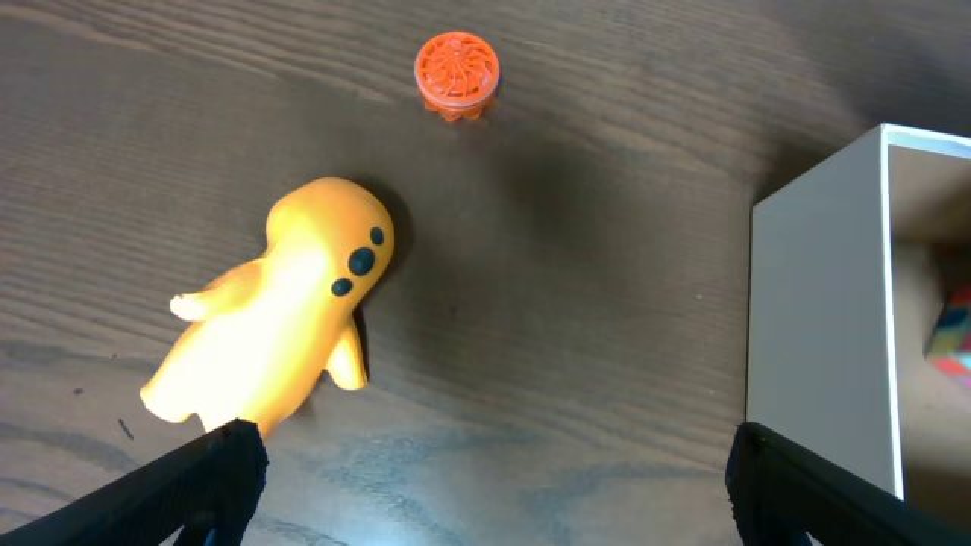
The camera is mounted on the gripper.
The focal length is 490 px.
you need to point at the small round orange ridged cap - up or down in your camera picture? Use a full sentence.
=> In the camera picture, the jaws need to travel toward the small round orange ridged cap by going up.
Relative to the hand, does the small round orange ridged cap fall on the left or right? Use a full sentence.
=> To bring the tool in line with the small round orange ridged cap, nudge it left.
From the jaws, how far left or right is the yellow figure toy? Use a full sentence.
=> The horizontal offset in the image from the tool tip to the yellow figure toy is 0.096 m to the left.
How far must the end effector move forward until its tips are level with the small round orange ridged cap? Use a full sentence.
=> The along-axis distance from the fingertips to the small round orange ridged cap works out to 0.254 m.
How far ahead of the fingertips, along the approach axis, is the yellow figure toy? Use a full sentence.
=> The fingertips would draw level with the yellow figure toy after a forward move of 0.113 m.
